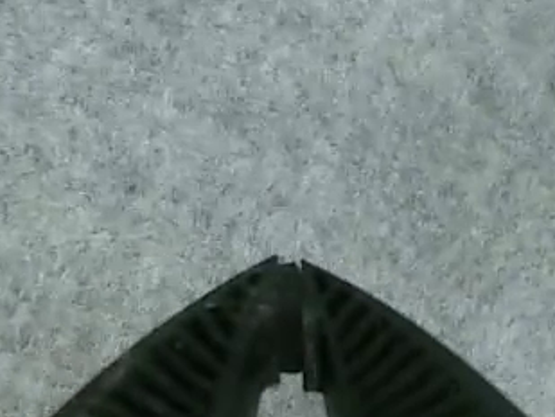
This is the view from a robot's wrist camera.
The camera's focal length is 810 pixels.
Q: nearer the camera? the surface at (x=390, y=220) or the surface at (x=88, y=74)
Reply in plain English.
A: The surface at (x=88, y=74) sits closer.
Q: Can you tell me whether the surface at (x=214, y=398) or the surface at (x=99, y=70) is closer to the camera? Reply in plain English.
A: The surface at (x=214, y=398) sits closer.
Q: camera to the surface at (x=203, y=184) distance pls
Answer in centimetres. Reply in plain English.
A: It's 23.0cm away.
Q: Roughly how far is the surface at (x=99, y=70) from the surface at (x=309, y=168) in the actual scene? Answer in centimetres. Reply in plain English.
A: ~6.5cm
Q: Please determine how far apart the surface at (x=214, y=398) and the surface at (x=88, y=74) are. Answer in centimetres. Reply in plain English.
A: They're about 13.2cm apart.
